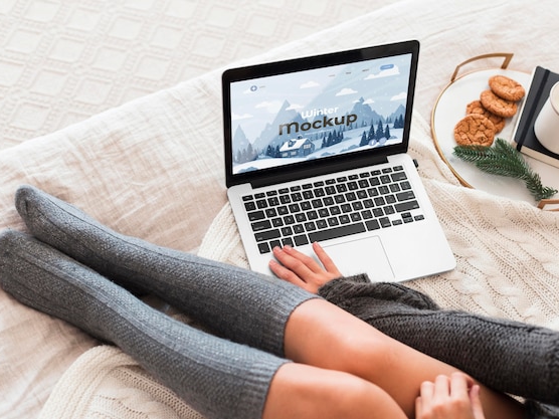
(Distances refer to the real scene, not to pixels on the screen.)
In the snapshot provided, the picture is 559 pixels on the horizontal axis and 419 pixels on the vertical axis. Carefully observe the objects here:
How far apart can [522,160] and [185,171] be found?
1.80 feet

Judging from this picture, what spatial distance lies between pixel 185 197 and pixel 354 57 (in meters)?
0.34

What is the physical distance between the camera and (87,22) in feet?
5.07

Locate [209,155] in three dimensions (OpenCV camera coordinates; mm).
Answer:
(-115, -89, 1087)

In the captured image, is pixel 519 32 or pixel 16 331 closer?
pixel 16 331

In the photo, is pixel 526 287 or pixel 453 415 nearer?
pixel 453 415

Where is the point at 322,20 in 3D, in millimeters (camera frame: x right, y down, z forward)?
(105, -465, 1628)

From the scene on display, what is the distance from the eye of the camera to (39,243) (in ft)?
3.32

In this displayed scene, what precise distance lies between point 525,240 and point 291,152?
39cm

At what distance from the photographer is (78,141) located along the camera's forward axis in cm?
107

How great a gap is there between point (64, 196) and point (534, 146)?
76 centimetres

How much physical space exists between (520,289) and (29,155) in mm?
791

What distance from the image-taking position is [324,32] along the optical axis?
4.01 ft

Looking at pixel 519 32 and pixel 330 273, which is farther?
pixel 519 32

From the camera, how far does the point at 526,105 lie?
3.63 feet

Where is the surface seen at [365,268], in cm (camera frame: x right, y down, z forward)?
(13, 9, 100)

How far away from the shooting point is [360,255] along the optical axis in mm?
1010

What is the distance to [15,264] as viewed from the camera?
953 mm

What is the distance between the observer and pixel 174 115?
1.12 m

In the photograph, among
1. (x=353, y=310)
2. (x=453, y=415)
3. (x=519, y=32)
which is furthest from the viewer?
(x=519, y=32)

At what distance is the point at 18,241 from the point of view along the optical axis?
990 millimetres

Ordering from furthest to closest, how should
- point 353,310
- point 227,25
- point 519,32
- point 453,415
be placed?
point 227,25
point 519,32
point 353,310
point 453,415

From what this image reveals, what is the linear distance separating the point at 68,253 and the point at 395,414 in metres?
0.55
